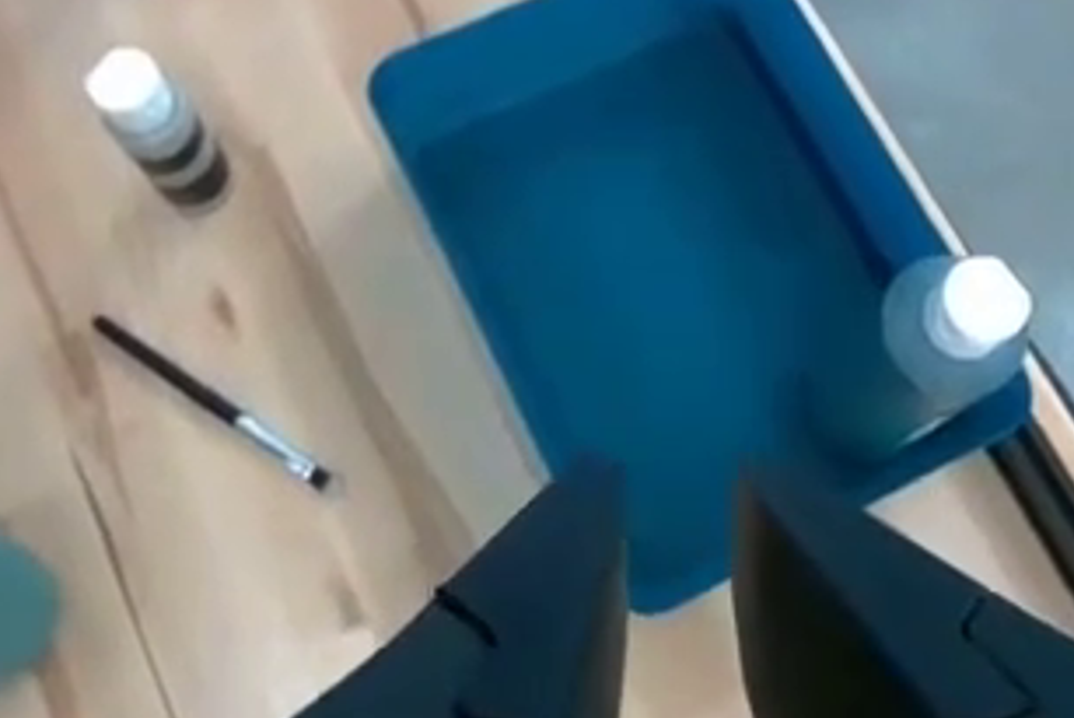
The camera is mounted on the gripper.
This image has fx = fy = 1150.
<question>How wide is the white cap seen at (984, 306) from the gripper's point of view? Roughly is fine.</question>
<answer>3 cm</answer>
